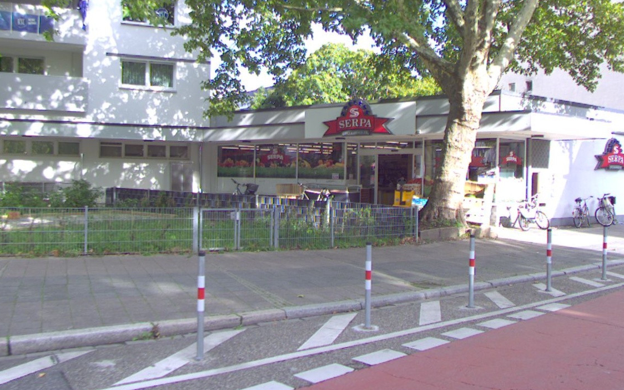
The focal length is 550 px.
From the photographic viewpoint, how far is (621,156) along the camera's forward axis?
22.8m

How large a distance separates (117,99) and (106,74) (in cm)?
109

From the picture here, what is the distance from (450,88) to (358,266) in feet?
23.3

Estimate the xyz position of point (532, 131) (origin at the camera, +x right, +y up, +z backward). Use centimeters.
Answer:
(683, 190, -1776)

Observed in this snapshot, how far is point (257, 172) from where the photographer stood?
947 inches

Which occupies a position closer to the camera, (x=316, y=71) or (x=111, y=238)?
(x=111, y=238)

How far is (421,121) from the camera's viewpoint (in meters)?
17.7

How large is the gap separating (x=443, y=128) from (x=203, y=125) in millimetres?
11810

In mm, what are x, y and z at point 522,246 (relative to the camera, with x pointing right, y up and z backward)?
(4847, -1155, -13259)

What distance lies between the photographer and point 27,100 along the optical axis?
21.7m

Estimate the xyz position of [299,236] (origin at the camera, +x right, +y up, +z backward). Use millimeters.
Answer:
(-282, -879, -12003)

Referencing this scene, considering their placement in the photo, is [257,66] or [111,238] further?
[257,66]

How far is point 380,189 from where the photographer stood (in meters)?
24.3

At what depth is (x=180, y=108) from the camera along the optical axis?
24.5 m

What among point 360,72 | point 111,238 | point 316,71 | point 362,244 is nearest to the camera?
point 111,238

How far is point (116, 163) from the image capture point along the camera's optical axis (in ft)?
77.2

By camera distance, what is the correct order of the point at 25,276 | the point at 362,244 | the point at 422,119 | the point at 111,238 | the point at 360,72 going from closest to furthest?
the point at 25,276
the point at 111,238
the point at 362,244
the point at 422,119
the point at 360,72

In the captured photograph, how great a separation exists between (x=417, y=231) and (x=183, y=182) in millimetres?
13296

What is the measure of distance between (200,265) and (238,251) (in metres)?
1.59

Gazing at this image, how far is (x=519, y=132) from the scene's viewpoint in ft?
59.9

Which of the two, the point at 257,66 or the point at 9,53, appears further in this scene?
the point at 9,53

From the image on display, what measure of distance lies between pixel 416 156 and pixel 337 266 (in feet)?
47.8

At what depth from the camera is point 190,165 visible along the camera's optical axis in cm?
2401
